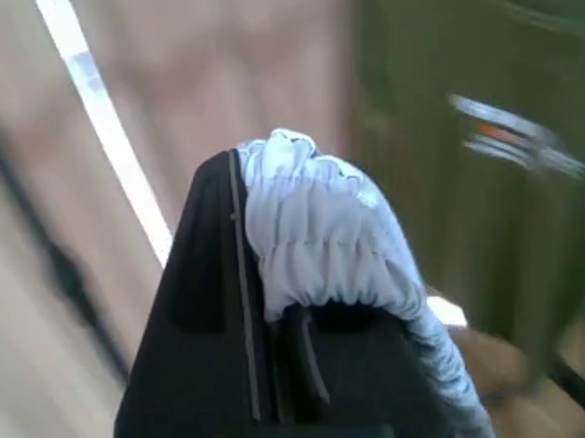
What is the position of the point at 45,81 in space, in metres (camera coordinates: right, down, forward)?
(-0.308, -0.172, 0.625)

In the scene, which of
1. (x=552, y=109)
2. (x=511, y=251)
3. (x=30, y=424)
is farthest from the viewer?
(x=30, y=424)

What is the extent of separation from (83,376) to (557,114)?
81.9cm

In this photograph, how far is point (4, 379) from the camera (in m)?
0.877

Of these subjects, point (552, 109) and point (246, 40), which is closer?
point (552, 109)

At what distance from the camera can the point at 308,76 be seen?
83.2 centimetres

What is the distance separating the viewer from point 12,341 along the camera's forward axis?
82.8 centimetres

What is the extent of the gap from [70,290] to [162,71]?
36.9cm

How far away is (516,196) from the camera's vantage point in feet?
2.085

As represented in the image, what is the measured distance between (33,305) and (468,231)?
628 mm

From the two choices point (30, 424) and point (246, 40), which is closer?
point (246, 40)

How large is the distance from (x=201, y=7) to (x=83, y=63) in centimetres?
16.8

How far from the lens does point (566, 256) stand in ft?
2.061

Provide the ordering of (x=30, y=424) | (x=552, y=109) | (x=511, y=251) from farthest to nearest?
1. (x=30, y=424)
2. (x=511, y=251)
3. (x=552, y=109)

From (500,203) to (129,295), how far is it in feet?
1.943

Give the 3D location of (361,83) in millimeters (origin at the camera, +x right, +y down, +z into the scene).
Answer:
(81, -165, 663)

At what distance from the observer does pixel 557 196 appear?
59.3 cm

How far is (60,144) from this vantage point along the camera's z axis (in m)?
0.690

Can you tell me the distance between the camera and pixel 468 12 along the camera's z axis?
1.757 feet

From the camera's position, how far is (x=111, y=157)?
2.340 feet

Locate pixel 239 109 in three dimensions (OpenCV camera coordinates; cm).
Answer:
(-7.9, -15.9, 77.3)

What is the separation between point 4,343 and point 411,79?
73.3 cm

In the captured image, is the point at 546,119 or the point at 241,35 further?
the point at 241,35
